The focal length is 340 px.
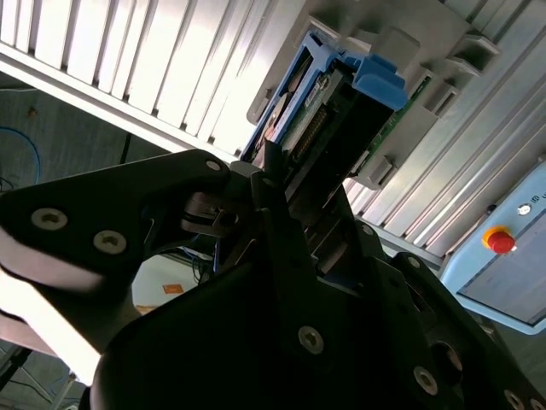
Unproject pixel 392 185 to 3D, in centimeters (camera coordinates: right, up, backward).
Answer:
(16.7, 2.4, -46.6)

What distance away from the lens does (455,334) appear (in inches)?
3.86

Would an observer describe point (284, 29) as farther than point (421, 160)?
No

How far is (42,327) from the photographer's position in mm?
69

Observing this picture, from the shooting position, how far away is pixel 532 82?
0.391 metres

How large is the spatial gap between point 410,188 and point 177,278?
4.025 feet

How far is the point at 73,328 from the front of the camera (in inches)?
2.50

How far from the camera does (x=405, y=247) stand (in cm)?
51.5

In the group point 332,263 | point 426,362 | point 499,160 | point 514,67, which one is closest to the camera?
point 426,362

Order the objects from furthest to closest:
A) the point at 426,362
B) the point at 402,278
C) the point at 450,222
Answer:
the point at 450,222, the point at 402,278, the point at 426,362

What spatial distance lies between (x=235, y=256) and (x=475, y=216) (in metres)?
0.487

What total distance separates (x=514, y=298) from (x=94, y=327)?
24.52 inches

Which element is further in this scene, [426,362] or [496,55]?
[496,55]

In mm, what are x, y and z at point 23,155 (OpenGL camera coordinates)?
(-1019, 193, -1370)

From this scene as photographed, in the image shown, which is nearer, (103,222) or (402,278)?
(103,222)

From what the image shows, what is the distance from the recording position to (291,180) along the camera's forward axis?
0.434ft

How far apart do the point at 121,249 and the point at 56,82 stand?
46.1 cm

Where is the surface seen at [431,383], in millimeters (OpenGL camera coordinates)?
(33, -37, -69)

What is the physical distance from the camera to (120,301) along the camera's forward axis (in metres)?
0.071

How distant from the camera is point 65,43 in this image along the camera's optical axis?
0.398 meters

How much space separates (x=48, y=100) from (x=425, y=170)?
4.451ft

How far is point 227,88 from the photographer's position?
0.414 metres

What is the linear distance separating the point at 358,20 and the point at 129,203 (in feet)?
1.209
